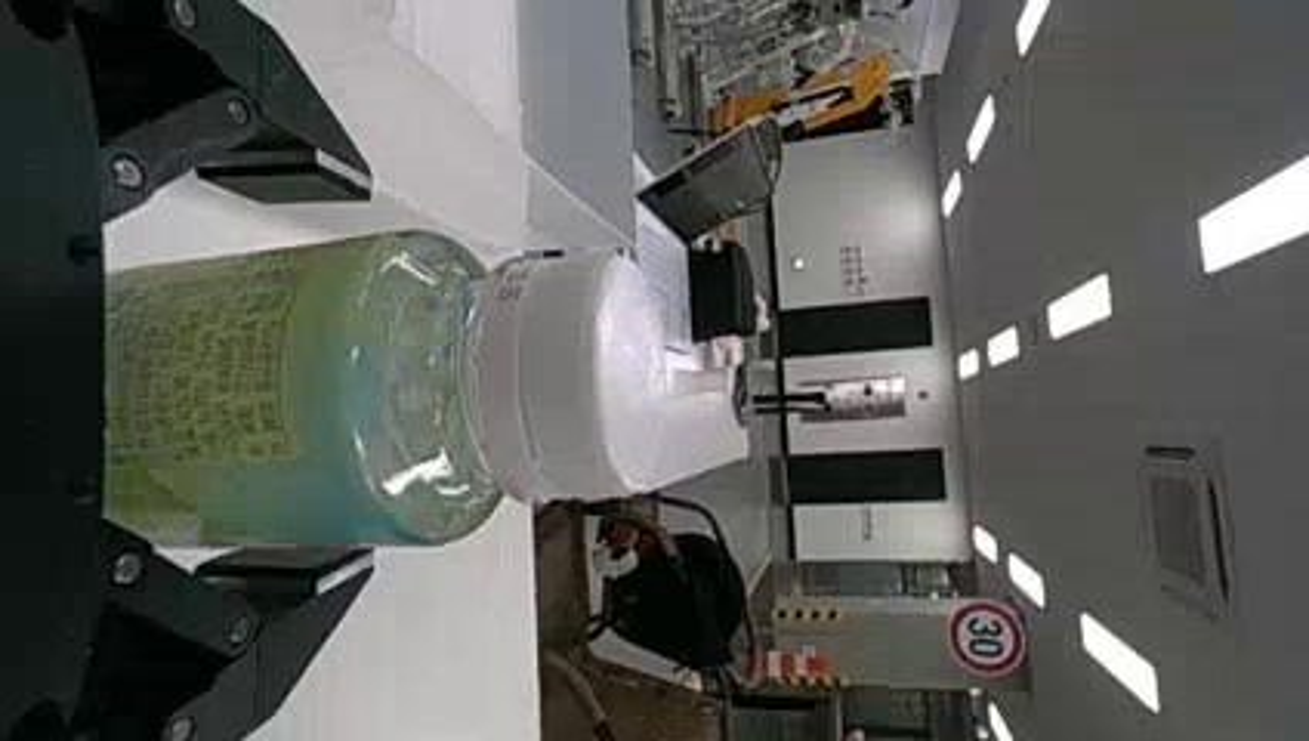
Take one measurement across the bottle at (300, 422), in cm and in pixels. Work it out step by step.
Actual size: about 4.9 cm
Endpoints: (297, 243), (303, 546)
Size in the image = sqrt((303 - 297)^2 + (546 - 243)^2) = 303 px
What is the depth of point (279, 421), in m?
0.094
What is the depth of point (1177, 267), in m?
3.236
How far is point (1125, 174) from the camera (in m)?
3.683
